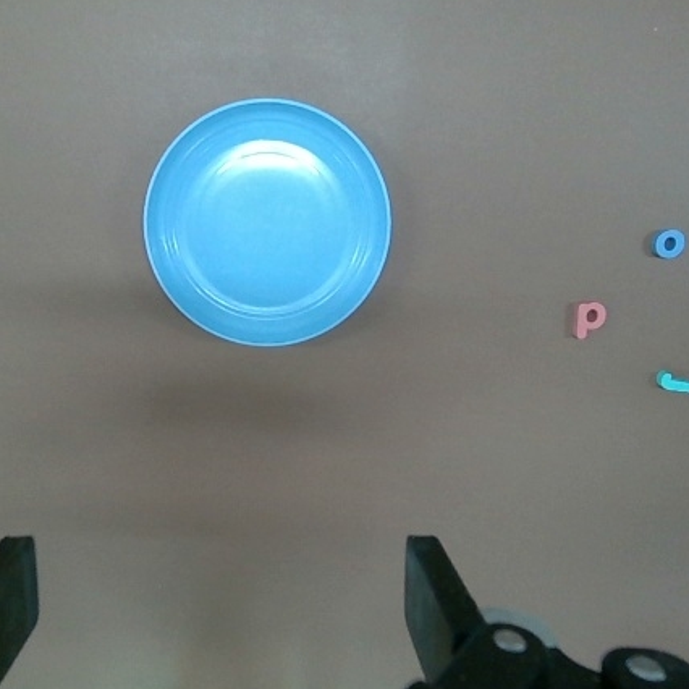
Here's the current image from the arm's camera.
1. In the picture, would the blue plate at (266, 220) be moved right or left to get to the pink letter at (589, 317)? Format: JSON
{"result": "right"}
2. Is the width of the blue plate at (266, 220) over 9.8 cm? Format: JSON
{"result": true}
